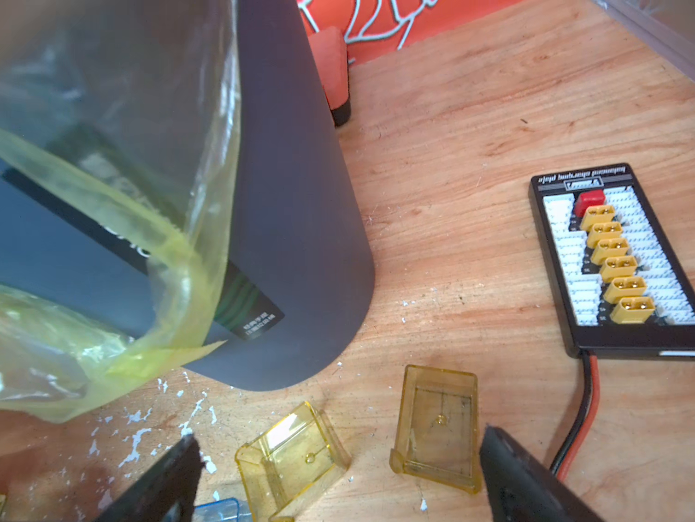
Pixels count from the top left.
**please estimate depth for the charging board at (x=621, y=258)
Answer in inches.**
About 7.9 inches.

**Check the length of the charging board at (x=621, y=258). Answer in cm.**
Best guess, 14.2 centimetres.

